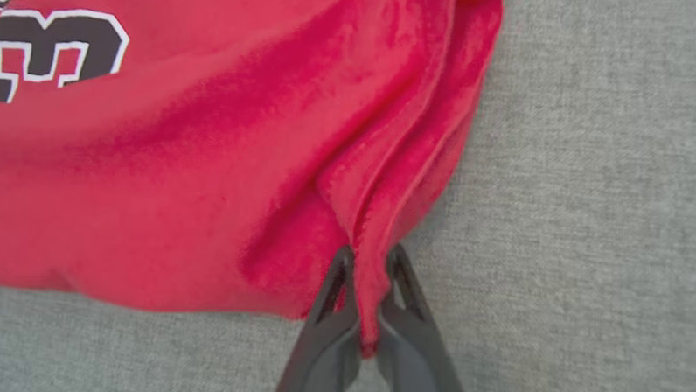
Prompt: how far point (288, 148) from point (514, 263)
[cm]
Response: 6.9 centimeters.

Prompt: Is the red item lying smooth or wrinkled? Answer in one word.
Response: Wrinkled

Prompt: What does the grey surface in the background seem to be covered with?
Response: It seems to be covered with a woven grey fabric.

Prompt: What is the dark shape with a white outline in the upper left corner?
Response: A printed character

Prompt: Please compute the straight-line distance between the garment at (151, 129) and point (0, 5). [cm]
Response: 11.0 centimeters.

